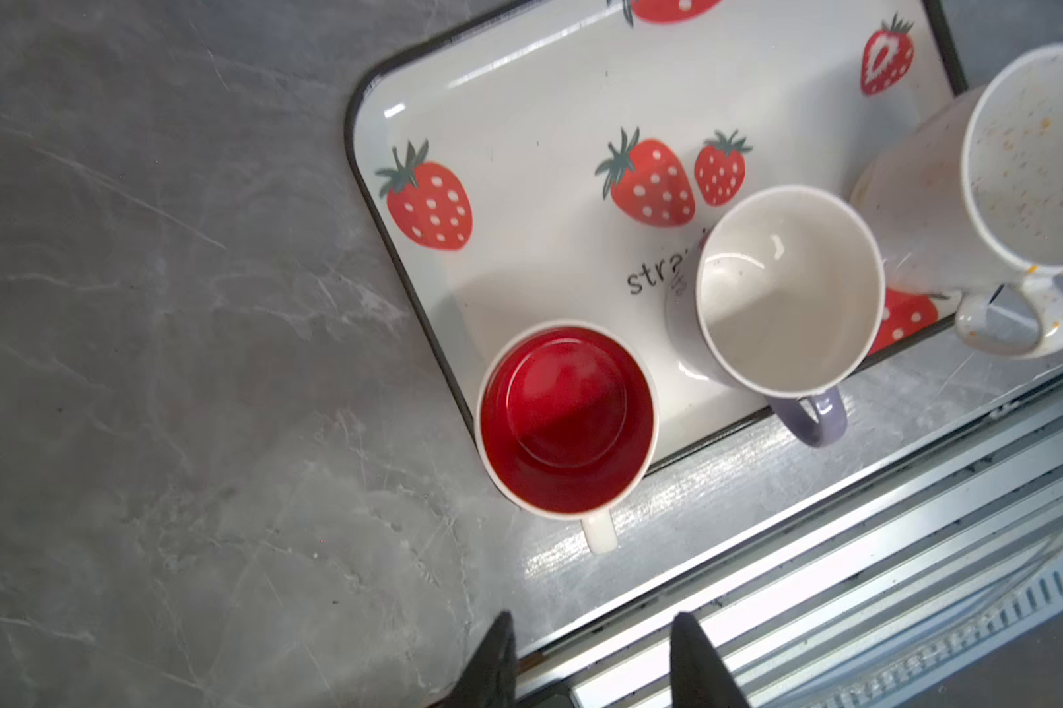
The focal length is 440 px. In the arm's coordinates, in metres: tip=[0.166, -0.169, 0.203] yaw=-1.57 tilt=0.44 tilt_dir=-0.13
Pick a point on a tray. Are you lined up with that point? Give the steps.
Tray: at (525, 101)
Where the gripper would land: (572, 464)
Offset right in the picture ≈ -0.027 m
Offset up in the picture ≈ 0.207 m
Picture right, in the arm's axes = (cos(yaw), sin(yaw)) = (cos(-1.57), sin(-1.57)) = (0.001, -1.000)
Picture up, in the arm's axes = (-sin(yaw), cos(yaw)) = (1.000, 0.001)
Move = offset right * picture right + offset up * picture up = -0.027 * (0.001, -1.000) + 0.207 * (1.000, 0.001) = (0.207, 0.027) m
Goal = tip + move = (0.166, -0.169) + (0.207, 0.027) = (0.373, -0.142) m
Length of the move = sqrt(0.207^2 + 0.027^2) = 0.209 m
Lined up (within 0.02 m)? 0.209 >= 0.02, so no
